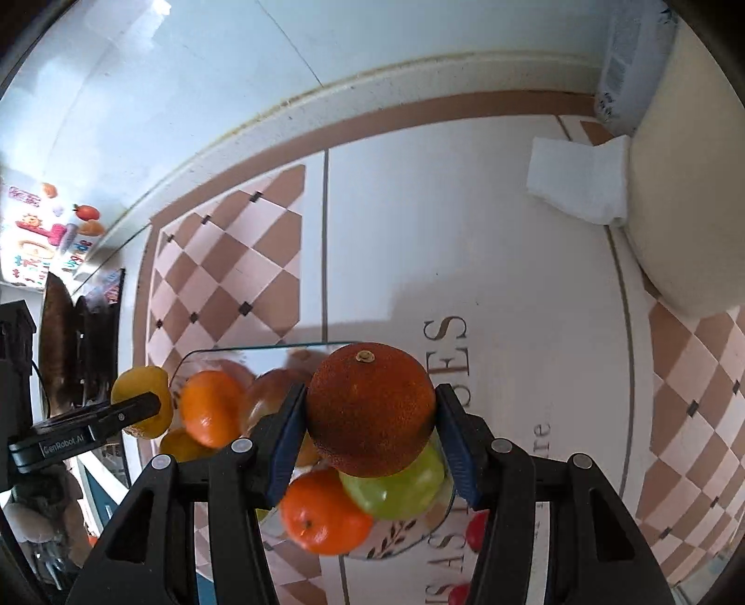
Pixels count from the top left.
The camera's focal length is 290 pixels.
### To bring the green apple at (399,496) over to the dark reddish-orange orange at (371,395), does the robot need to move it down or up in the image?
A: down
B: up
B: up

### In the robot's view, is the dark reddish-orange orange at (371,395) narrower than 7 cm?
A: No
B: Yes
B: Yes

